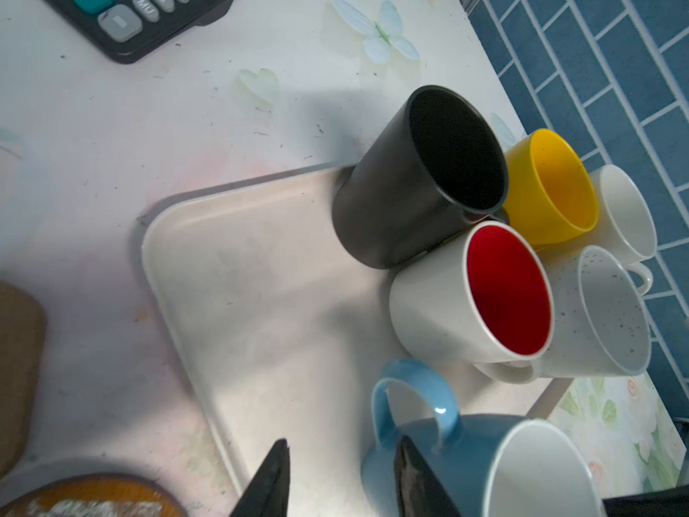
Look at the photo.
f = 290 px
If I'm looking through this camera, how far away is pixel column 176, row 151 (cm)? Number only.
20.1
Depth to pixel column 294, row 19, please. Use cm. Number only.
29.7
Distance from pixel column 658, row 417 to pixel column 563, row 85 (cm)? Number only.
47.6
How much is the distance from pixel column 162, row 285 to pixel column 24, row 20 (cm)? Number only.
17.3
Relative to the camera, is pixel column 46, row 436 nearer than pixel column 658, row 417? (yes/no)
yes
